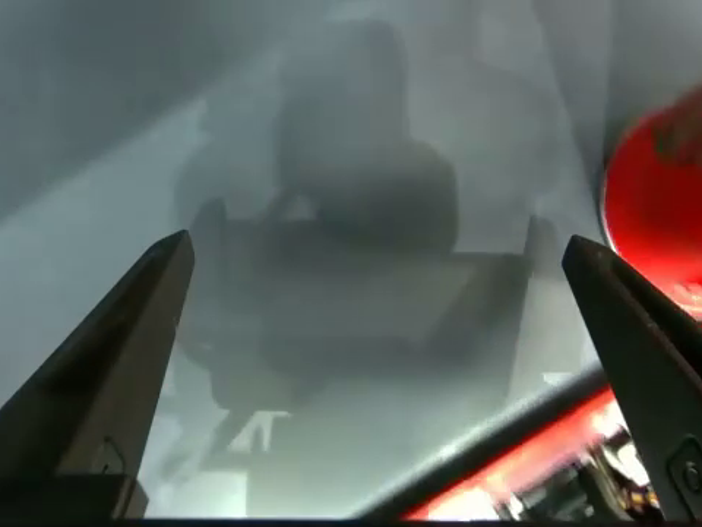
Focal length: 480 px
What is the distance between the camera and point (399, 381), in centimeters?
I'd estimate 14.5 cm.

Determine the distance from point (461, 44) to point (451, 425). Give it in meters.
Around 0.118 m, point to point.

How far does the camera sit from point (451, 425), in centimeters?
Maybe 14.3 cm.

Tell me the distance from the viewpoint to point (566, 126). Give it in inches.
It's about 5.8 in away.

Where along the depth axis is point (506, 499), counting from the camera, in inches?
Roughly 6.0 in from the viewpoint.

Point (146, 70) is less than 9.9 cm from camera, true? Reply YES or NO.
NO.

